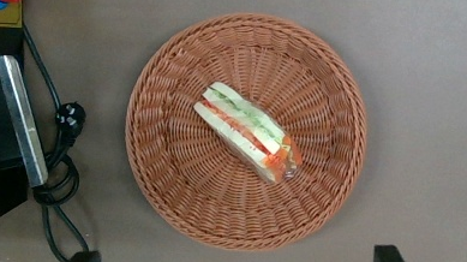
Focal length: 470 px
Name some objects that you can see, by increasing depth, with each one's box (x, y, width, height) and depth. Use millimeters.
- wrapped sandwich: [194, 82, 107, 101], 524 mm
- round wicker basket: [126, 13, 240, 237], 608 mm

